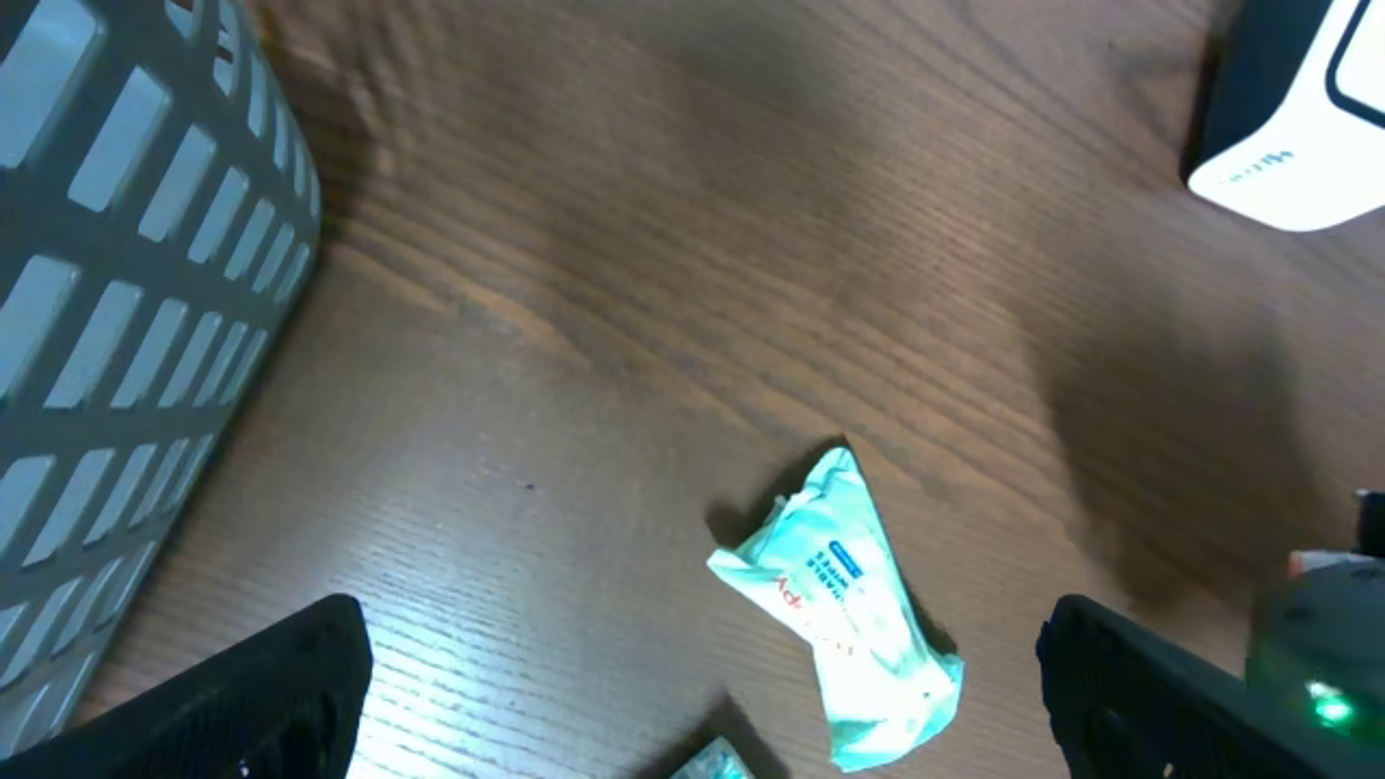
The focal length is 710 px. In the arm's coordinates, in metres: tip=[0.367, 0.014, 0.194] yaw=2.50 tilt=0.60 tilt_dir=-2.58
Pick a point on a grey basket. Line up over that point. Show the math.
Grey basket: pixel (161, 197)
Going straight down, the gripper lands at: (579, 516)
Error right in the picture: about -0.094 m
Error up in the picture: about 0.074 m
Picture right, in the arm's axes = (cos(yaw), sin(yaw)) = (cos(2.50), sin(2.50)) = (-0.801, 0.598)
Picture up, in the arm's axes = (-sin(yaw), cos(yaw)) = (-0.598, -0.801)
Move = error right * picture right + error up * picture up = -0.094 * (-0.801, 0.598) + 0.074 * (-0.598, -0.801) = (0.031, -0.115) m
Target = tip + move = (0.367, 0.014) + (0.031, -0.115) = (0.398, -0.101) m
Length of the move = sqrt(0.031^2 + (-0.115)^2) = 0.119 m
Lined up before the move (within 0.02 m)? 0.119 >= 0.02, so no
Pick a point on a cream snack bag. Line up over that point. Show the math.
Cream snack bag: pixel (814, 570)
Going straight down, the gripper lands at: (579, 516)
Error right in the picture: about 0.089 m
Error up in the picture: about -0.019 m
Picture right, in the arm's axes = (cos(yaw), sin(yaw)) = (cos(2.50), sin(2.50)) = (-0.801, 0.598)
Picture up, in the arm's axes = (-sin(yaw), cos(yaw)) = (-0.598, -0.801)
Move = error right * picture right + error up * picture up = 0.089 * (-0.801, 0.598) + (-0.019) * (-0.598, -0.801) = (-0.060, 0.068) m
Target = tip + move = (0.367, 0.014) + (-0.060, 0.068) = (0.307, 0.082) m
Length of the move = sqrt((-0.060)^2 + 0.068^2) = 0.091 m
Lined up before the move (within 0.02 m)? 0.091 >= 0.02, so no
